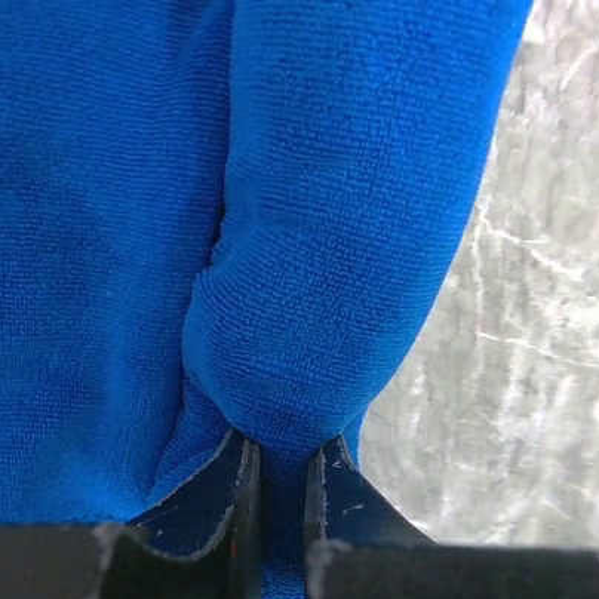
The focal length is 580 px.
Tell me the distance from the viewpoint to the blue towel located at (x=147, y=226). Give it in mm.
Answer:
About 133 mm
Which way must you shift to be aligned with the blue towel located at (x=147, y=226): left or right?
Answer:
Left
